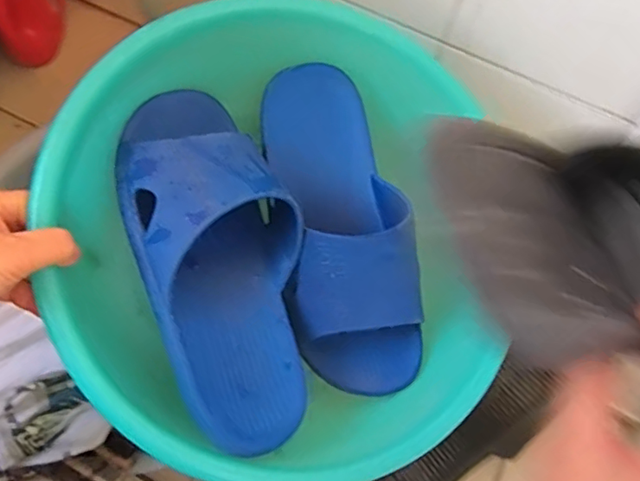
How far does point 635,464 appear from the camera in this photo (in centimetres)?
20.6

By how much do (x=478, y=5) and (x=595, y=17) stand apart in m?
0.10

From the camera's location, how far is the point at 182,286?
40.1cm

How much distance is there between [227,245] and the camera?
0.43m

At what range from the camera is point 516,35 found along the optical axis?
523mm

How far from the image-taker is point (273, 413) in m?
0.38

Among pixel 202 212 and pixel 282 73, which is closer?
pixel 202 212

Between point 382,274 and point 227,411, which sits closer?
point 227,411

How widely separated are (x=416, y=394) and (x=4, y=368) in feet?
1.06

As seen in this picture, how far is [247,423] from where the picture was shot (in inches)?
14.58

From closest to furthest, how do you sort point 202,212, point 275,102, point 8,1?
point 202,212 < point 275,102 < point 8,1

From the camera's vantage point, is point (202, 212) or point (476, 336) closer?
point (202, 212)

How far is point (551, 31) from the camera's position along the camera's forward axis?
50.7 centimetres

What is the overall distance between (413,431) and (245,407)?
4.75 inches

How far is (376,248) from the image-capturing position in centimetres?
41.4

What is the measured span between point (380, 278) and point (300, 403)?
0.11 m

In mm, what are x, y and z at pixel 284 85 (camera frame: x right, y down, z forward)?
(-29, -127, 466)

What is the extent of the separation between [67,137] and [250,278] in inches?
6.19

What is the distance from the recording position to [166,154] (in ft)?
1.29

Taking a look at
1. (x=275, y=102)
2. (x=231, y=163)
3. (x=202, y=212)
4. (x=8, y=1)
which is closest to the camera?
(x=202, y=212)

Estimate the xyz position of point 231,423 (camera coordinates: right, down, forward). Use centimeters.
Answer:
(-5.7, 11.8, 36.7)

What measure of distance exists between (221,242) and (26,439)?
221 mm

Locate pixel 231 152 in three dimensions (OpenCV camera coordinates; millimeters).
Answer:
(-64, -64, 413)
